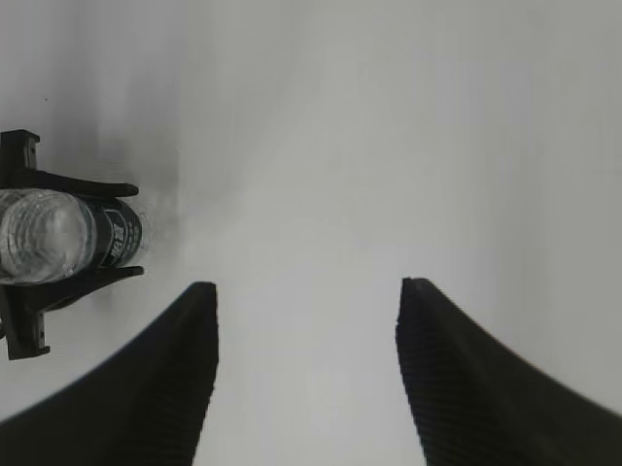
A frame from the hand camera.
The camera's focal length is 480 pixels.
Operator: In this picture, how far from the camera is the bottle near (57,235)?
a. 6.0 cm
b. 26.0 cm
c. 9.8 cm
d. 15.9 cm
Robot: b. 26.0 cm
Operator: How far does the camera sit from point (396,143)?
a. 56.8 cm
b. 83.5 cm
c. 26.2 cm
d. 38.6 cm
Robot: d. 38.6 cm
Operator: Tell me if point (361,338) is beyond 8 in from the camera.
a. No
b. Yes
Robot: b. Yes
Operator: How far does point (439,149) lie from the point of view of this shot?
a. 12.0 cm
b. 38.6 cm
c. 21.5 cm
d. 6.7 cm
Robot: b. 38.6 cm
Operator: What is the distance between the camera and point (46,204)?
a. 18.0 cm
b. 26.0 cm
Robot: b. 26.0 cm
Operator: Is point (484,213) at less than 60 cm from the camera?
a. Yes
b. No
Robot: a. Yes
